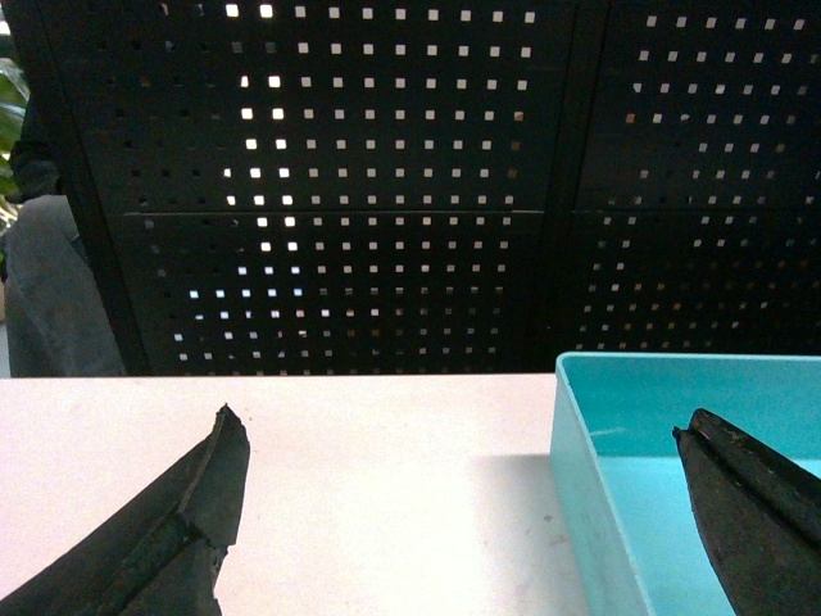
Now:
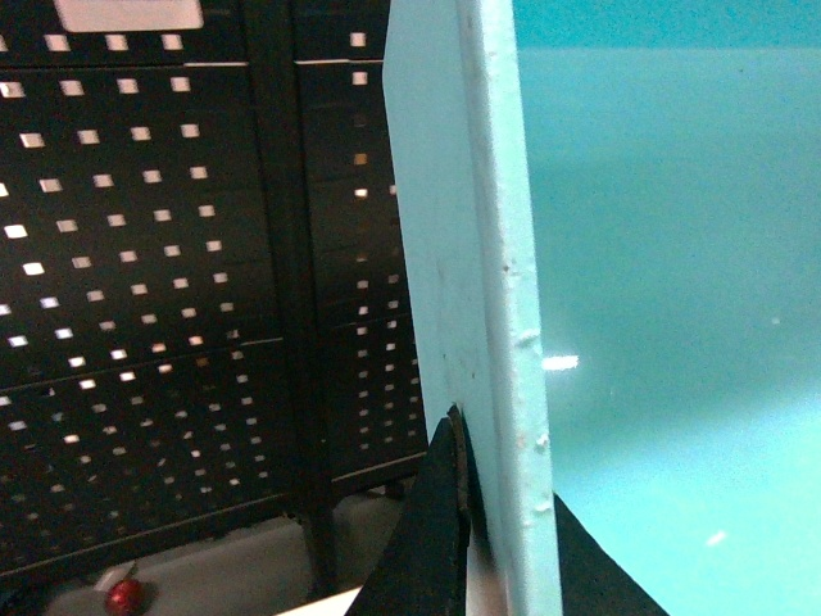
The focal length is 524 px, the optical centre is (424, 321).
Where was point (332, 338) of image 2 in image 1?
[582, 221]
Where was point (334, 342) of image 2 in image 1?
[582, 225]
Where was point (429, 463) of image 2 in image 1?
on the gripper
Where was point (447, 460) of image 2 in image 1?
on the gripper
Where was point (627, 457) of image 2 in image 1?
out of view
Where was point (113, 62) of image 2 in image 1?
out of view
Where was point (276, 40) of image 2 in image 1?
out of view
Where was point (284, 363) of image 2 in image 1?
[538, 238]
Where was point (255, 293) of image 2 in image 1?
[534, 165]
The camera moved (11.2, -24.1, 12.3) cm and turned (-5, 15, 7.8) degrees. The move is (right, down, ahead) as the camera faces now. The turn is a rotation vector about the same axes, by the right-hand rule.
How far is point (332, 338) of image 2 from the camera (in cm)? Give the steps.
Same point in image 1: (582, 221)
Lens distortion: small
Without the rotation = (582, 221) rotated by (5, -15, -7.8) degrees = (425, 166)
Shift in y = 166 − 338 = -172 px
Pixels from centre = 166 − 321 = -155 px
Depth = (focal length × move down − pixels from centre × move ahead) ÷ shift = (524 × (-24.1) − (-155) × 12.3) ÷ (-172) = (-12628.4 − (-1906.5)) ÷ (-172) = -10721.9 ÷ (-172) = 62.3 cm
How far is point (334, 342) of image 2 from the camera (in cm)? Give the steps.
Same point in image 1: (582, 225)
Lens distortion: small
Without the rotation = (582, 225) rotated by (5, -15, -7.8) degrees = (425, 170)
Shift in y = 170 − 342 = -172 px
Pixels from centre = 170 − 321 = -151 px
Depth = (focal length × move down − pixels from centre × move ahead) ÷ shift = (524 × (-24.1) − (-151) × 12.3) ÷ (-172) = (-12628.4 − (-1857.3)) ÷ (-172) = -10771.1 ÷ (-172) = 62.6 cm
